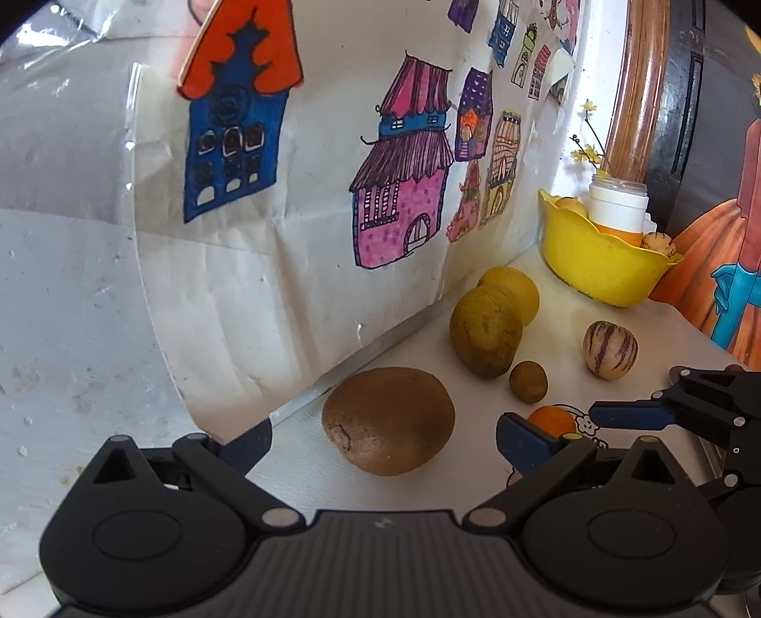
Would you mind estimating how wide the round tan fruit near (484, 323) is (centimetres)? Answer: 5.1 centimetres
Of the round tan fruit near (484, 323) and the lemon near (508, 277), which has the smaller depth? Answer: the round tan fruit
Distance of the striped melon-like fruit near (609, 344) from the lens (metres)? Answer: 0.245 metres
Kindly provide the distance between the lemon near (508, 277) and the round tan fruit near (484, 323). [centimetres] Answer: 7.2 centimetres
